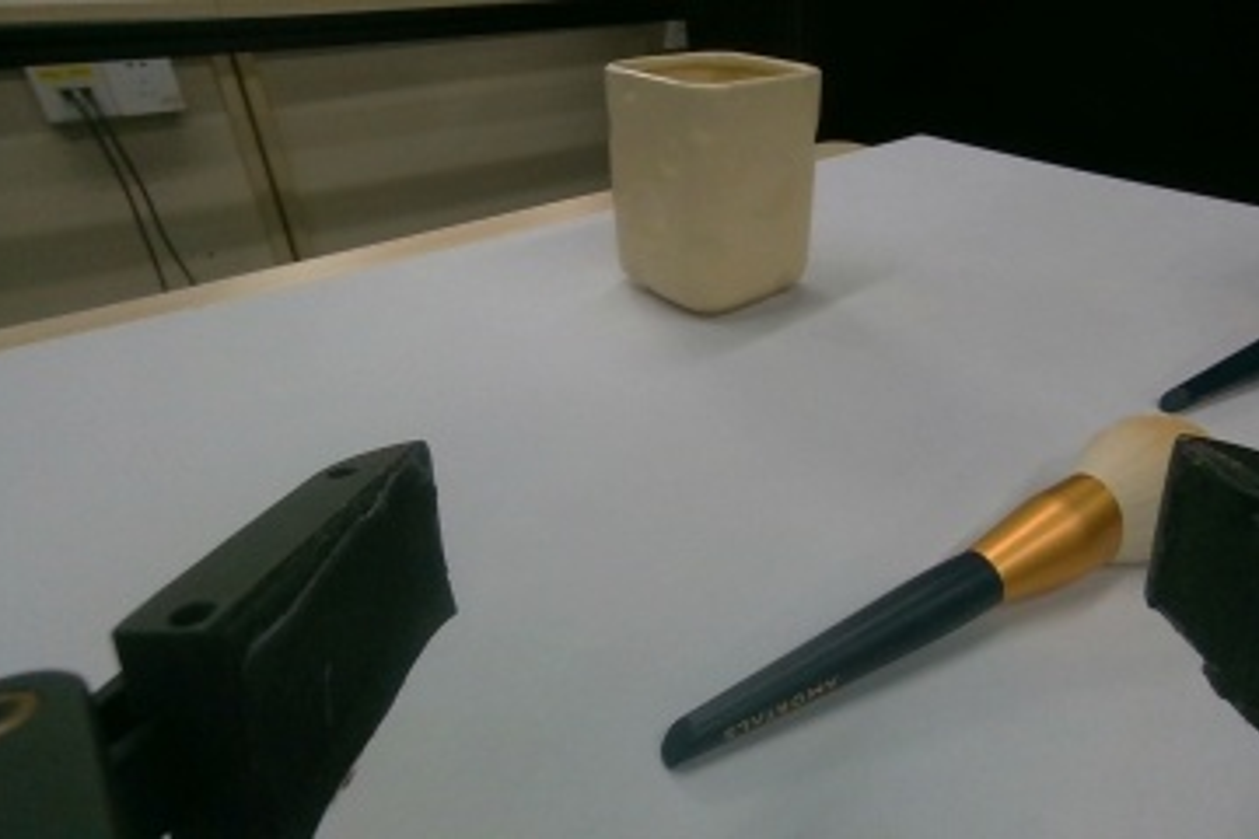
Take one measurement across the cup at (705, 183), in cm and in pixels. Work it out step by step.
Real size ≈ 9.7 cm
Opposite edges: (613, 183), (813, 183)
Apparent size = 813 − 613 = 200 px
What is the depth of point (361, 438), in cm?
28.9
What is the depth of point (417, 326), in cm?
36.8
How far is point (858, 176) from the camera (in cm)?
58.8
